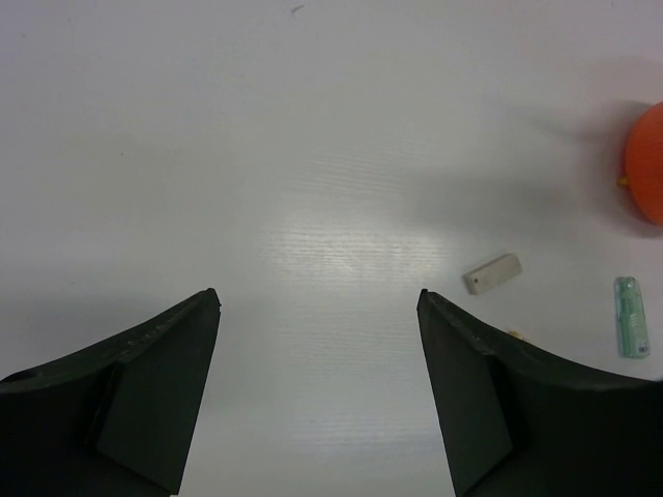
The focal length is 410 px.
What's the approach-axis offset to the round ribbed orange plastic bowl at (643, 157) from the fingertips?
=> Something like 9.6 in.
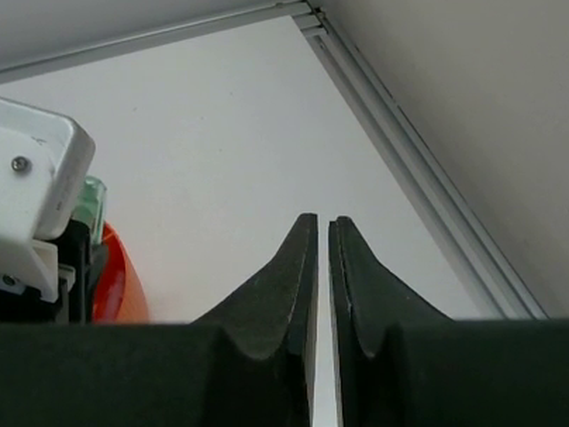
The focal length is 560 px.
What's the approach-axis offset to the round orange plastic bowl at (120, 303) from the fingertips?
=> Something like 3.0 in.
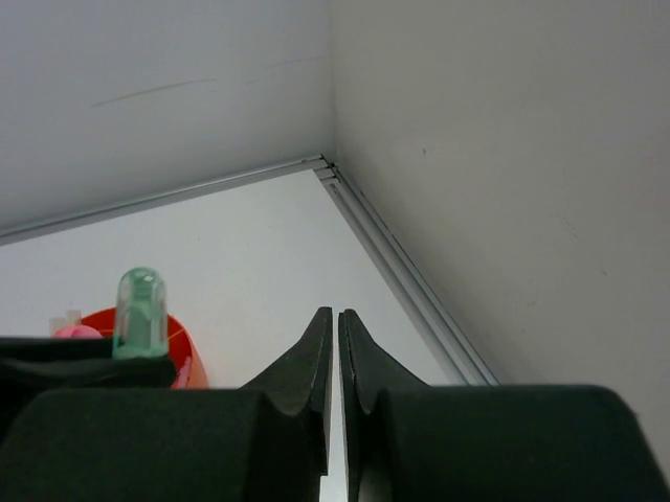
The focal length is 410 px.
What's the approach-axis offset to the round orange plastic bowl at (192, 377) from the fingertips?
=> Something like 3.0 in.
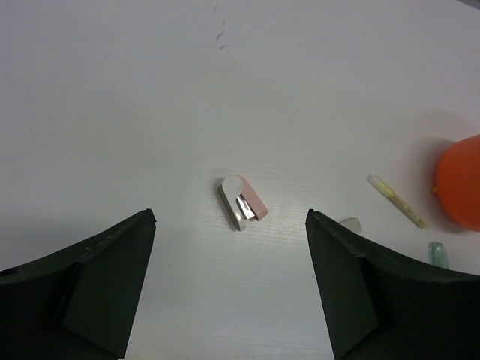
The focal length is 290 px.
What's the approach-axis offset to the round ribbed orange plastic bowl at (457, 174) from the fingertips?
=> Something like 7.3 in.
